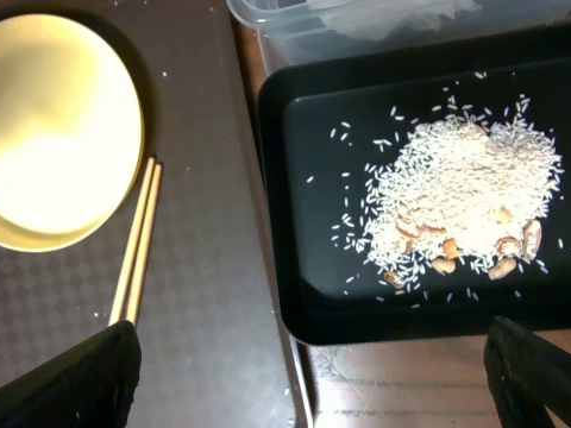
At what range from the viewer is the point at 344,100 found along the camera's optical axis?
28.5 centimetres

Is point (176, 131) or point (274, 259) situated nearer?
point (274, 259)

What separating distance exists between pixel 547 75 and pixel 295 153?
18.6 centimetres

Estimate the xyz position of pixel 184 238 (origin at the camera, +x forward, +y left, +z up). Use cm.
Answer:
(31.0, 7.9, -1.9)

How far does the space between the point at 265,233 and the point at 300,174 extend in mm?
53

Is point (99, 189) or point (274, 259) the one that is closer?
point (274, 259)

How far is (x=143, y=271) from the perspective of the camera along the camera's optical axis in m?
0.32

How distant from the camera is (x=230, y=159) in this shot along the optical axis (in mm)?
302

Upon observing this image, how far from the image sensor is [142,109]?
31.2 centimetres

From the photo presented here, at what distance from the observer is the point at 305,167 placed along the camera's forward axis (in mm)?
292

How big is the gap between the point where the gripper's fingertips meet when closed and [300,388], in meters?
0.22

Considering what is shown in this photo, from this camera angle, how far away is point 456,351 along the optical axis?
0.28 m

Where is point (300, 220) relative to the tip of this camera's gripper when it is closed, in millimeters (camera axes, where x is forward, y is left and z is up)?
(199, -7, 29)

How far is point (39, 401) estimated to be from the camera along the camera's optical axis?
0.210ft

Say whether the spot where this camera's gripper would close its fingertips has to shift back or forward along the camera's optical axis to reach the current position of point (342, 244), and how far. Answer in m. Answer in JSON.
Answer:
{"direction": "forward", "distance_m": 0.193}

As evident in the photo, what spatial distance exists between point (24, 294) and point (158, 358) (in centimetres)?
13.1

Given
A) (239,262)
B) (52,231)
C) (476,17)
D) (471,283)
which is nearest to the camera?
(476,17)

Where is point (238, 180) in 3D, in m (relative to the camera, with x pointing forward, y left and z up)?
(0.301, 0.036, 0.026)

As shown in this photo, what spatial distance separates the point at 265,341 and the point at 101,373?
0.23m

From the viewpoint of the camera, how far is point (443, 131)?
27.2 cm

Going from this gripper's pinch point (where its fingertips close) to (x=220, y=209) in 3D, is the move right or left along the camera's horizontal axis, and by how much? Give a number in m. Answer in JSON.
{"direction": "left", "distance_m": 0.055}

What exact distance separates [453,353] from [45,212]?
0.34 metres

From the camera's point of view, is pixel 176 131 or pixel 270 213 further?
pixel 176 131

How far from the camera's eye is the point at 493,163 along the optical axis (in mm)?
265

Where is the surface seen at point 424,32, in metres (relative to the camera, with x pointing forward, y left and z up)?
(0.249, -0.092, 0.120)

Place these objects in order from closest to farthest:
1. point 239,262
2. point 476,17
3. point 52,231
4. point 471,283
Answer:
point 476,17, point 471,283, point 239,262, point 52,231

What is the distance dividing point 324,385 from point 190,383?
0.351 ft
